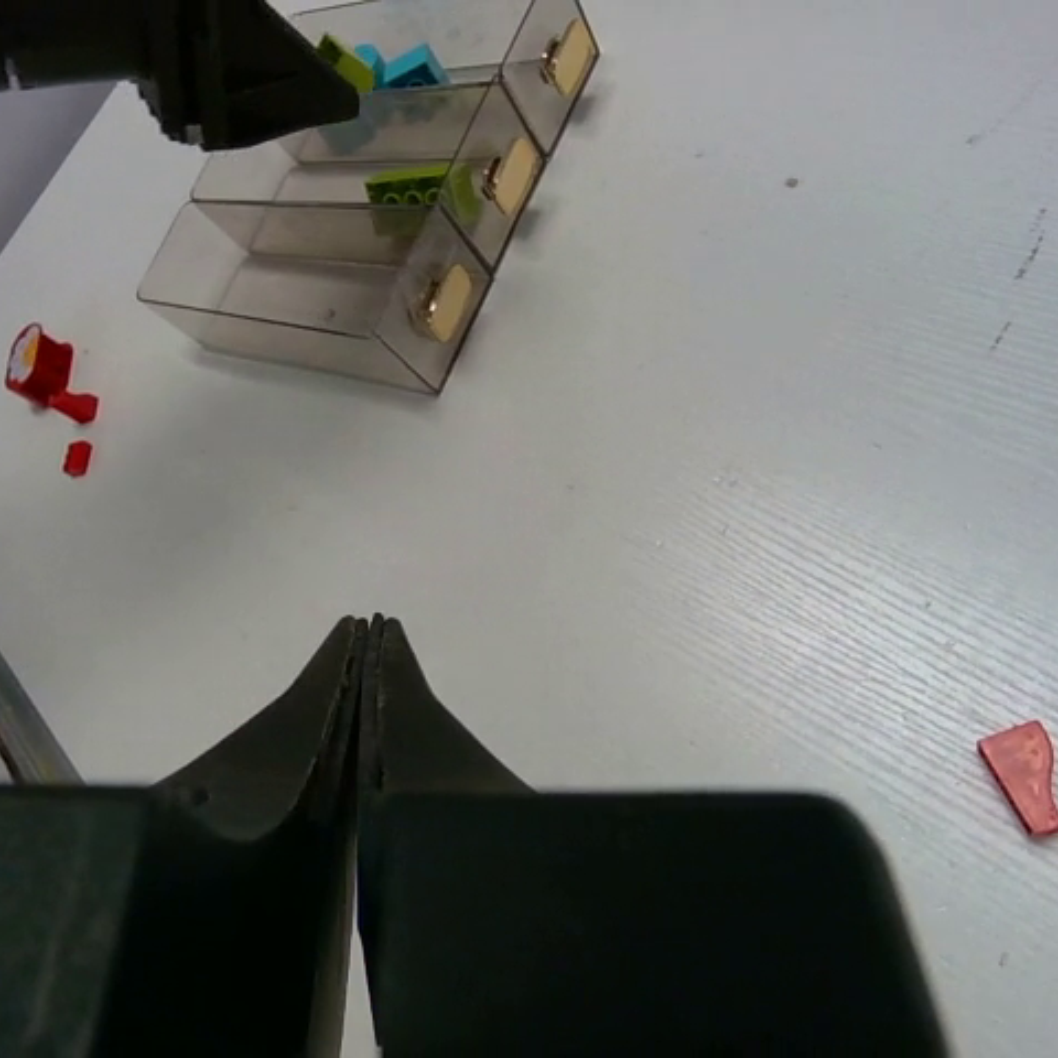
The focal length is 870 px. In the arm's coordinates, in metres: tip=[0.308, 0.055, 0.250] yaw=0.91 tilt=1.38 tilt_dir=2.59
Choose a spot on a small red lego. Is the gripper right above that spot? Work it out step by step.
Small red lego: pixel (1017, 754)
Going straight down, the gripper lands at: (696, 826)
Error right in the image ≈ 0.108 m
Error up in the image ≈ 0.011 m
Image right, in the arm's axes = (cos(yaw), sin(yaw)) = (cos(0.91), sin(0.91)) = (0.614, 0.790)
Image up, in the arm's axes = (-sin(yaw), cos(yaw)) = (-0.790, 0.614)
Move = error right * image right + error up * image up = 0.108 * (0.614, 0.790) + 0.011 * (-0.790, 0.614) = (0.058, 0.092) m
Target = tip + move = (0.308, 0.055) + (0.058, 0.092) = (0.366, 0.147) m
Distance to move = sqrt(0.058^2 + 0.092^2) = 0.109 m
Lined up (within 0.02 m)? 0.109 >= 0.02, so no
